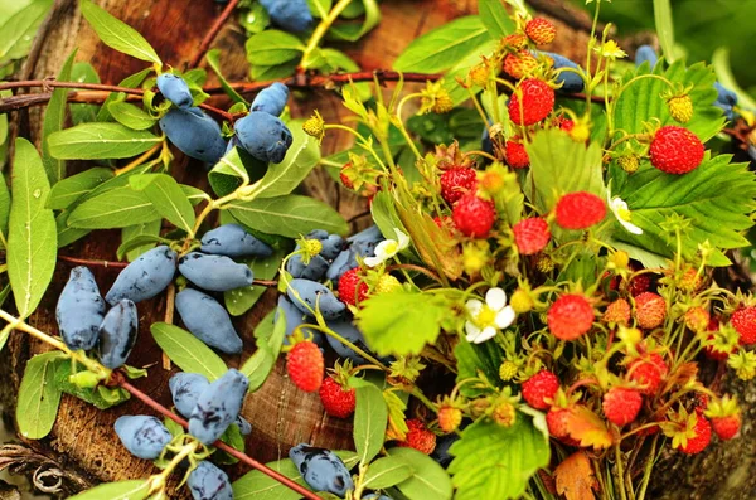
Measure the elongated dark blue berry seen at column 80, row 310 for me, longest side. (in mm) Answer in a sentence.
Lengthwise, the elongated dark blue berry seen at column 80, row 310 comes in at around 20 millimeters.

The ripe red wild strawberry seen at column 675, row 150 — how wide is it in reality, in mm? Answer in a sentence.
Edge to edge, the ripe red wild strawberry seen at column 675, row 150 spans 13 millimeters.

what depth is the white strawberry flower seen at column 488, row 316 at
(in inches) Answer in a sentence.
The camera is separated from the white strawberry flower seen at column 488, row 316 by 11 inches.

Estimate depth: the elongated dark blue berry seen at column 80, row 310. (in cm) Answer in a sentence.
In this image, the depth of the elongated dark blue berry seen at column 80, row 310 is roughly 29 centimeters.

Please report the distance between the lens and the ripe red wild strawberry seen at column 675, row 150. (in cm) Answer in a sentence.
The ripe red wild strawberry seen at column 675, row 150 appears at a camera distance of 29 centimeters.

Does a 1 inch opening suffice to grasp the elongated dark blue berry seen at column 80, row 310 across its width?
Yes.

